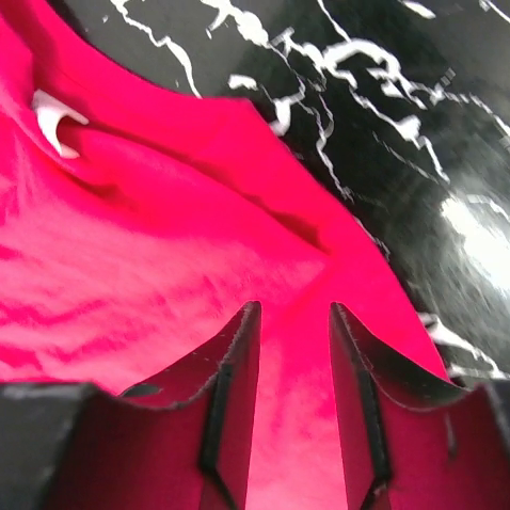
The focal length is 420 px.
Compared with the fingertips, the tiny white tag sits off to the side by 10 centimetres to the left.
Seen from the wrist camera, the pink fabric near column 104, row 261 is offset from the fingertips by 9 centimetres to the left.
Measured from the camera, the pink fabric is 20 centimetres away.
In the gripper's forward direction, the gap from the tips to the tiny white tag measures 7 centimetres.
